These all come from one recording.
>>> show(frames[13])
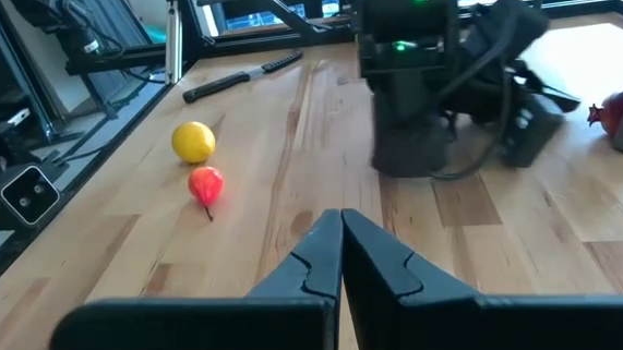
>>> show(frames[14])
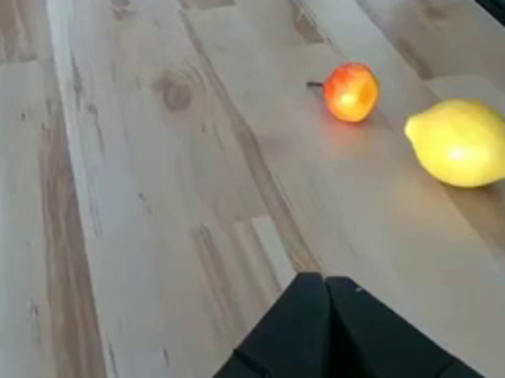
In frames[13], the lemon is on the left.
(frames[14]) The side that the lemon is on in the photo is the right.
